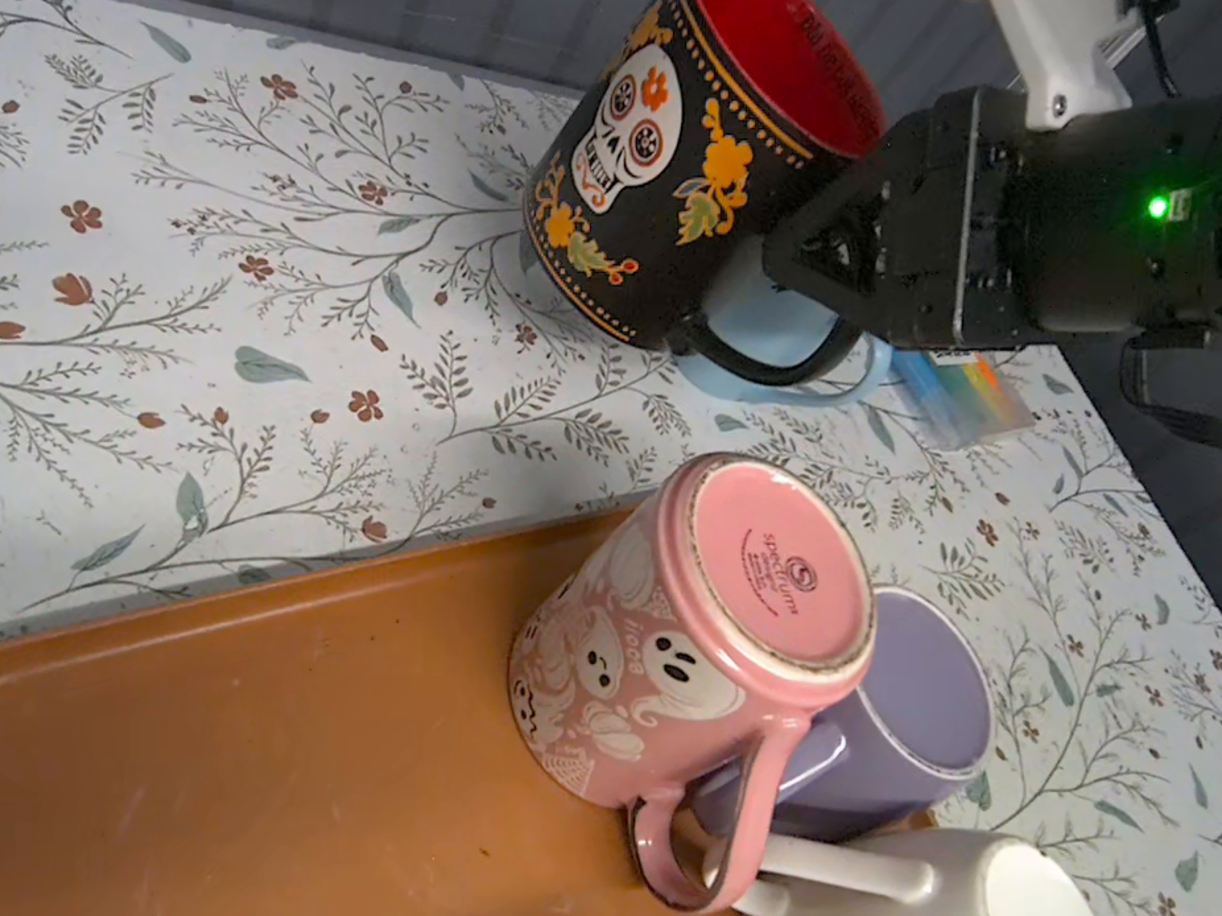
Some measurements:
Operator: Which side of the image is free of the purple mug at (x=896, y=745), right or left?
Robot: Left.
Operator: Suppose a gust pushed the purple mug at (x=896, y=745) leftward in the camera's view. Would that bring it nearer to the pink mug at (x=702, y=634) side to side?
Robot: Yes.
